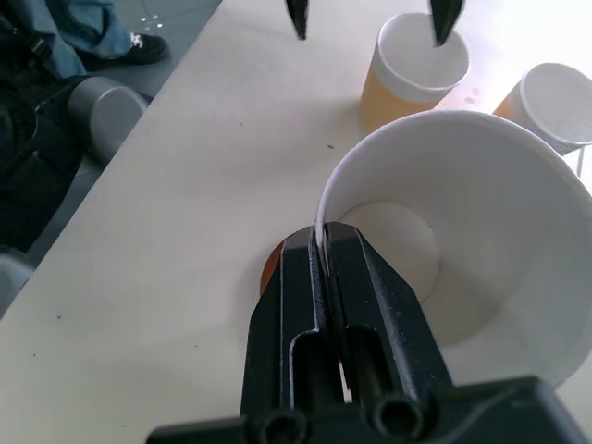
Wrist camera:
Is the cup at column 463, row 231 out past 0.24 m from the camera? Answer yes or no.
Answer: no
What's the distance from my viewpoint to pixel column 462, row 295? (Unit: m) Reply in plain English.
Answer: Pixel column 462, row 295 is at a depth of 0.136 m.
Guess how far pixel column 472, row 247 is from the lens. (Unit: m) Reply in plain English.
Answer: Pixel column 472, row 247 sits 0.136 m from the camera.
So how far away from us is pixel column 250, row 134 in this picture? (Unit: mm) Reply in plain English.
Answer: Pixel column 250, row 134 appears at a camera distance of 323 mm.
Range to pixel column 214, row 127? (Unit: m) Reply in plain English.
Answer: The camera sees pixel column 214, row 127 at a depth of 0.319 m.
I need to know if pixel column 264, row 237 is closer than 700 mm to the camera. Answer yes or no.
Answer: yes
